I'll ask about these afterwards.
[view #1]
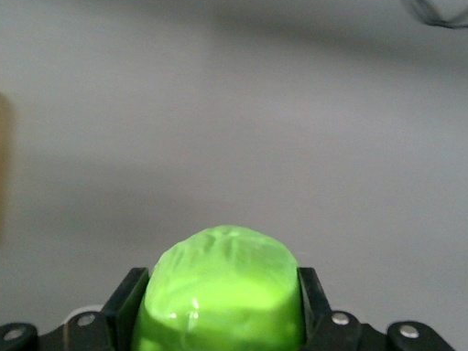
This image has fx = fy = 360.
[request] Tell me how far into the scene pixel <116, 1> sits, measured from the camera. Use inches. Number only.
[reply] 19.3
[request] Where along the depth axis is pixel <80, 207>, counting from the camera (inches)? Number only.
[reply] 21.7
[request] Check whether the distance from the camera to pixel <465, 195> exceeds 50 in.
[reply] No.
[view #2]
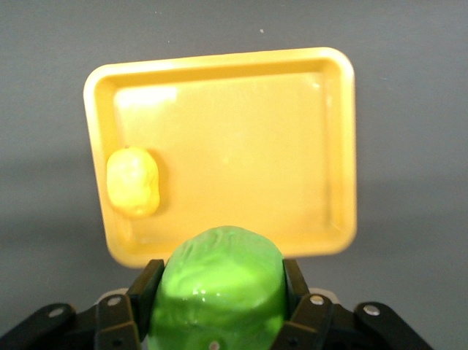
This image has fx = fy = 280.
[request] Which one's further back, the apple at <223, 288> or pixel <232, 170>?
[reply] pixel <232, 170>
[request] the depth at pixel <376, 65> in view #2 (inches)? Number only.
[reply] 14.3
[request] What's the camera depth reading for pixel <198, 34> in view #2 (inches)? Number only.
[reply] 14.0
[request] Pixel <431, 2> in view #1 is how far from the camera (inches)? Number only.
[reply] 19.2
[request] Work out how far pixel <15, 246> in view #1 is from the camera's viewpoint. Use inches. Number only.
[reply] 22.2
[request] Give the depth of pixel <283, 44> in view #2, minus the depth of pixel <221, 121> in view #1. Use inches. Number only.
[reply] -6.4
